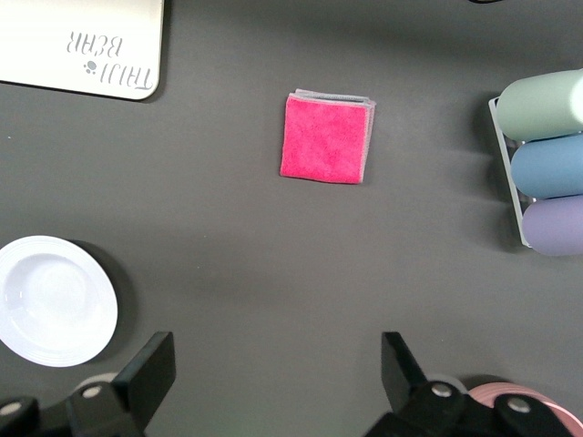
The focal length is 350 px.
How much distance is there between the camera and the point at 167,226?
554mm

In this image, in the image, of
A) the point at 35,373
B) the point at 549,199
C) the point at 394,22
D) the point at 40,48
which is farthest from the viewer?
the point at 35,373

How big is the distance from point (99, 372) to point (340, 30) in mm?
676

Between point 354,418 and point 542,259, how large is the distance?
1.288 ft

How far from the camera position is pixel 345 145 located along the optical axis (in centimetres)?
50.3

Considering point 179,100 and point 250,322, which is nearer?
point 179,100

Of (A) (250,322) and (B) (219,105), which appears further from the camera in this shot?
(A) (250,322)

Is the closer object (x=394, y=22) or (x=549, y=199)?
(x=549, y=199)

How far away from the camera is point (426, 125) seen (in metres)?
0.503

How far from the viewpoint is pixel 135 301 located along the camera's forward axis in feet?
1.902

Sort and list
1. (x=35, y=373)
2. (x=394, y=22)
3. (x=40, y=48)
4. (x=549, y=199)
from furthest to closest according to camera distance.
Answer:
1. (x=35, y=373)
2. (x=40, y=48)
3. (x=394, y=22)
4. (x=549, y=199)

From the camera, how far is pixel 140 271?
22.45 inches

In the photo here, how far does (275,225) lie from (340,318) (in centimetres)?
18.1

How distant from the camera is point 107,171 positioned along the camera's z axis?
21.48 inches

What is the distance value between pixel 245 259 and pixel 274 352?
0.165 m

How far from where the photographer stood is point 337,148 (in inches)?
19.85

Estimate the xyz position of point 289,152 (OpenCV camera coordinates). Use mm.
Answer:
(-8, -97, 510)

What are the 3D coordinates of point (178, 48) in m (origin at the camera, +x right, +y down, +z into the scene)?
(-0.169, -0.248, 0.507)

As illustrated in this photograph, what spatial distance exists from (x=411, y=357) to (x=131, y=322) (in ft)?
1.877

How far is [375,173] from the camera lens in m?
0.519

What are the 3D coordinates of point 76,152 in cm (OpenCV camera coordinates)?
(-33.8, -10.5, 54.3)

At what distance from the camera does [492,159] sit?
0.506 m

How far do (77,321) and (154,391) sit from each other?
552 millimetres
